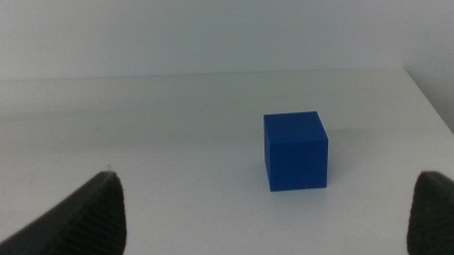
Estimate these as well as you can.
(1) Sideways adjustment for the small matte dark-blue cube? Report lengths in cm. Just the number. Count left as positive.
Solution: -3.6
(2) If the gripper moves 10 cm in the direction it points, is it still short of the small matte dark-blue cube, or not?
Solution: yep
